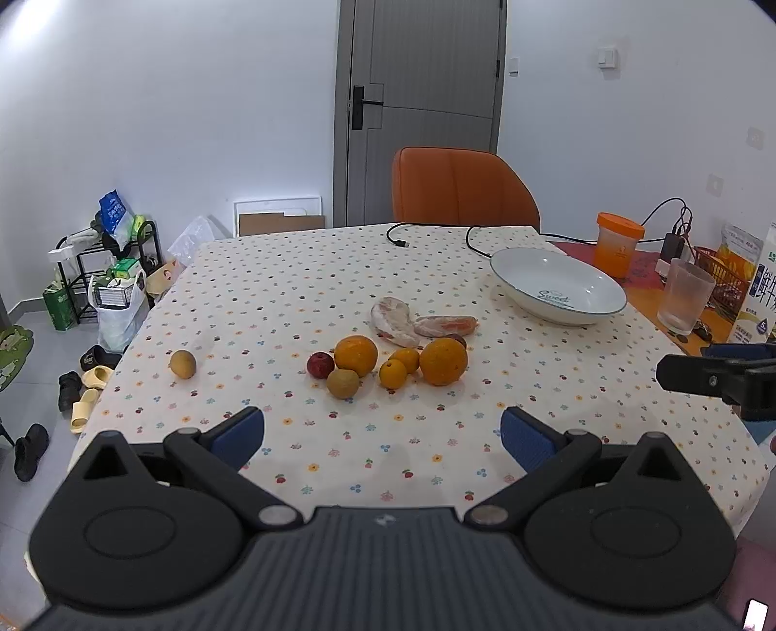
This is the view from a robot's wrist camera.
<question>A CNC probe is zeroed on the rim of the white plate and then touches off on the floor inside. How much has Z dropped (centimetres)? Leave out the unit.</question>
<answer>3.4</answer>
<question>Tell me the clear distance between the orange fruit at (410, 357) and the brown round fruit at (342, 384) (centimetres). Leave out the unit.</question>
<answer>4.4</answer>
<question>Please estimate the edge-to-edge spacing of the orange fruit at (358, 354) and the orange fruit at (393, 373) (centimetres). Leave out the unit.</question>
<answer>0.9</answer>
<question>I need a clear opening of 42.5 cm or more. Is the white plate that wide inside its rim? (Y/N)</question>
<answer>N.</answer>
